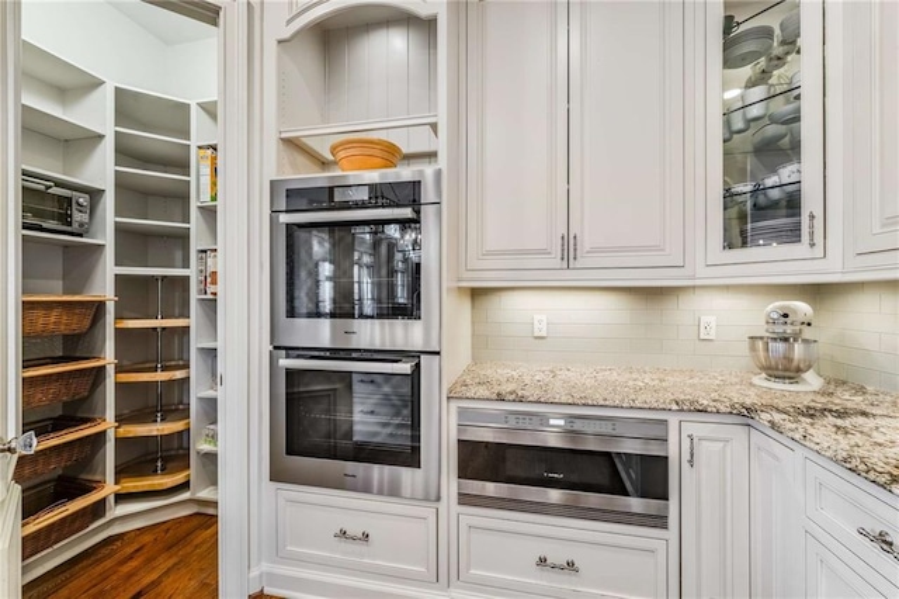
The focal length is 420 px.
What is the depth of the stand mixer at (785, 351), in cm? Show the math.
Edge pixels: (787, 300), (787, 390)
Real span ≈ 33.5 cm
Apparent span = 390 − 300 = 90 px
Distance = focal length × real span / apparent span = 420 × 33.5 / 90 = 156.3 cm
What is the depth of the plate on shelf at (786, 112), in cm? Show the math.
Edge pixels: (768, 120), (800, 107)
Real span ≈ 12.4 cm
Apparent span = √((800 − 768)² + (120 − 107)²) = 35 px
Distance = focal length × real span / apparent span = 420 × 12.4 / 35 = 148.8 cm
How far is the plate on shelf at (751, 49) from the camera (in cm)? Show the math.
Edge pixels: (722, 56), (774, 39)
Real span ≈ 20.6 cm
Apparent span = √((774 − 722)² + (56 − 39)²) = 55 px
Distance = focal length × real span / apparent span = 420 × 20.6 / 55 = 157.3 cm
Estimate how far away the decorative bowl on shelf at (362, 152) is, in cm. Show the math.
Edge pixels: (331, 155), (402, 150)
Real span ≈ 30.1 cm
Apparent span = √((402 − 331)² + (155 − 150)²) = 71 px
Distance = focal length × real span / apparent span = 420 × 30.1 / 71 = 178.1 cm
